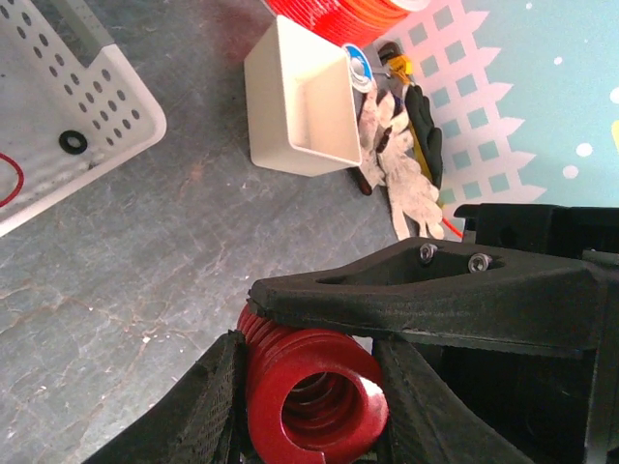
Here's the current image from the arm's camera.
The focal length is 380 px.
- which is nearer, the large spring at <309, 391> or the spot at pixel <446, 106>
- the large spring at <309, 391>
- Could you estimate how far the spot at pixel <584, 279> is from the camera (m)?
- 0.093 m
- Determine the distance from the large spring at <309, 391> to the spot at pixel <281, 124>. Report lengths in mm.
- 312 mm
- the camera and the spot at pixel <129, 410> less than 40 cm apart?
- yes
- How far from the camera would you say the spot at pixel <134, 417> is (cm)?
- 29.0 cm
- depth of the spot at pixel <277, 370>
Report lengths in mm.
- 81 mm
